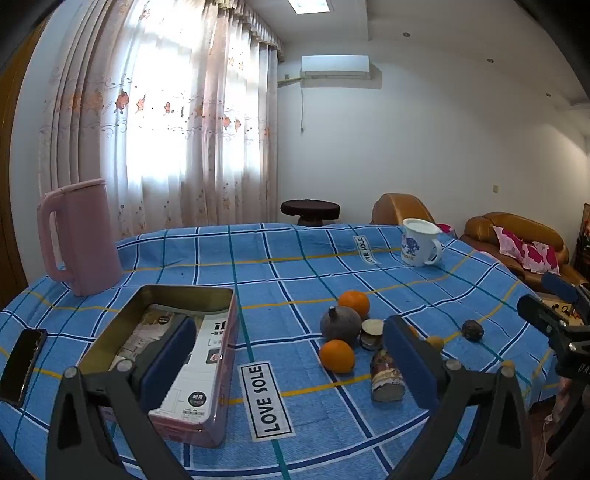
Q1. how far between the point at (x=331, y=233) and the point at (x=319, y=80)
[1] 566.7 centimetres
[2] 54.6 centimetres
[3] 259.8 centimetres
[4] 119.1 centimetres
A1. 3

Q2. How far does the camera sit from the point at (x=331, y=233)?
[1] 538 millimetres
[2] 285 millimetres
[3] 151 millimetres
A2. 1

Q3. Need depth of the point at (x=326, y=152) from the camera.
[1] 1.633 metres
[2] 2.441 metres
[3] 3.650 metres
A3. 2

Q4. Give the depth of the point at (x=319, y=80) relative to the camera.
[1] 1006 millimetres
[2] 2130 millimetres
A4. 2

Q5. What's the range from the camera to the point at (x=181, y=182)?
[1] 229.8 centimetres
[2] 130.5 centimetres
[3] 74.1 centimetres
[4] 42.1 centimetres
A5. 2

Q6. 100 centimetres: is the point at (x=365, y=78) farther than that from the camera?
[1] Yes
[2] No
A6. 1

